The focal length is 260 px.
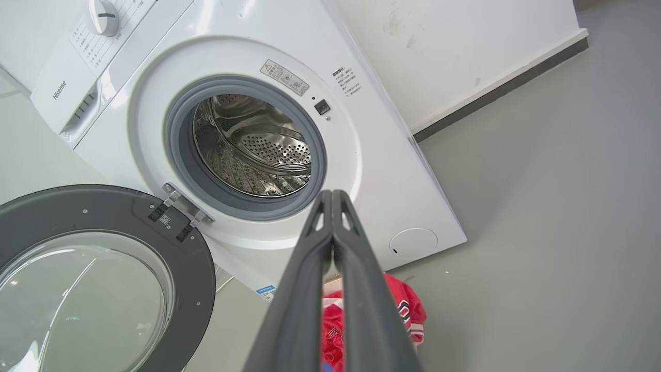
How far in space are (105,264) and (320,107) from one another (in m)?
0.50

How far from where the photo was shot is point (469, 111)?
101.9 centimetres

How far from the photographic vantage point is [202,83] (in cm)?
45.0

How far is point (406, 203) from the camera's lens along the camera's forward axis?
548mm

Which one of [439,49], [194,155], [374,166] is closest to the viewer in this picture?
[374,166]

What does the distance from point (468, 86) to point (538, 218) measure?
24.07 inches

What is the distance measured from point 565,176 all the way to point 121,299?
3.359ft

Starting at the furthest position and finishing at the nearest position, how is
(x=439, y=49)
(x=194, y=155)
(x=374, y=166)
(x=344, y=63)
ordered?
(x=439, y=49) > (x=194, y=155) > (x=374, y=166) > (x=344, y=63)

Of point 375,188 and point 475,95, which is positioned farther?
point 475,95

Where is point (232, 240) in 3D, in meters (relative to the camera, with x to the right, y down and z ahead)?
(-0.252, 0.151, 0.664)

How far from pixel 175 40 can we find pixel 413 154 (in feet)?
1.48

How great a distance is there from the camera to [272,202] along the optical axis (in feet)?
2.12

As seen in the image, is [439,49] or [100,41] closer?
[100,41]

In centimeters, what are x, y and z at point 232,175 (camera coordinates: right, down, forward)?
(-33.2, -2.7, 87.2)

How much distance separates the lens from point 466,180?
791 mm

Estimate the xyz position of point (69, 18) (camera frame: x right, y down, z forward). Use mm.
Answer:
(-447, -284, 406)

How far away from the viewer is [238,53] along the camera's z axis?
417 mm

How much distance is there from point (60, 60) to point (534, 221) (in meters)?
1.02

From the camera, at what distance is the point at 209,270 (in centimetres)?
60.8

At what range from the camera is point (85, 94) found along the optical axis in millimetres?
462

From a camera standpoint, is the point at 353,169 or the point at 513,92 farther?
the point at 513,92

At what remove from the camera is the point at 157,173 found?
0.57 metres

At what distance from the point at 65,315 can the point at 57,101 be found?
0.41 m
